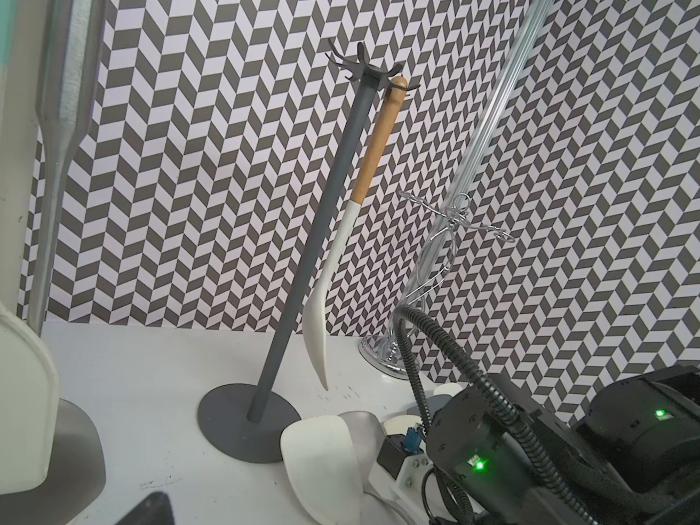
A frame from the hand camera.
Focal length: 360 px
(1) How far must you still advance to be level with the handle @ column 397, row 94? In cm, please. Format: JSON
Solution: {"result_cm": 35.2}
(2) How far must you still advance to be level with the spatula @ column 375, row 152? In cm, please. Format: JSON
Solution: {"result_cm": 35.6}
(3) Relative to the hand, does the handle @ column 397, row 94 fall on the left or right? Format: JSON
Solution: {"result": "right"}
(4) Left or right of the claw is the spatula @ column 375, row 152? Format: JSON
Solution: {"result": "right"}
